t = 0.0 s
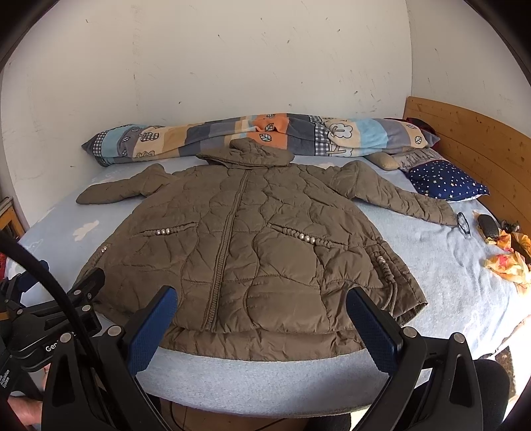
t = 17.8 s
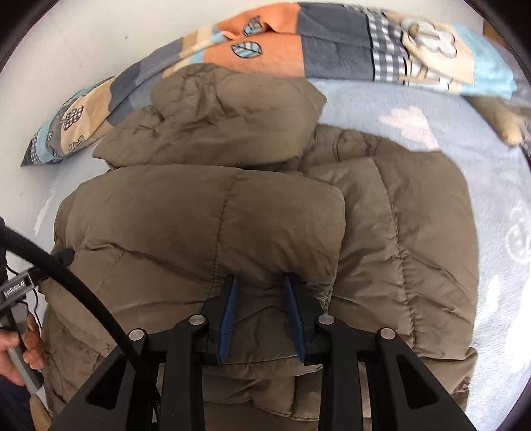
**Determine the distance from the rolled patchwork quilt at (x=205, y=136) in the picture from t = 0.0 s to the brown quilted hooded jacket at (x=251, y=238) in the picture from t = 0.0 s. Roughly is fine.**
705 mm.

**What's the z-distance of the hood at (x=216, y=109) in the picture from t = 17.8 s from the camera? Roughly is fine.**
173 mm.

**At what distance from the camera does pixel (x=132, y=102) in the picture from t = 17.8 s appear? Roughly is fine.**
333 mm.

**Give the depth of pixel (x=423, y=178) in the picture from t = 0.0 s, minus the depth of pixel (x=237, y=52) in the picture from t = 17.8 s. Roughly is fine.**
326 mm.

